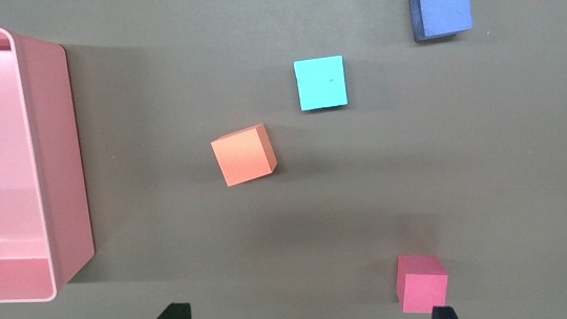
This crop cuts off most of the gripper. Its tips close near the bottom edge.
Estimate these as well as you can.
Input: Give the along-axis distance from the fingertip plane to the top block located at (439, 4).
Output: About 33.2 centimeters along the axis.
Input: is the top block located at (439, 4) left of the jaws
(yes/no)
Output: no
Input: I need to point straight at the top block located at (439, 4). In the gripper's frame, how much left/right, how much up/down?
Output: The gripper should go 12.7 centimeters to the right and 21.7 centimeters up.
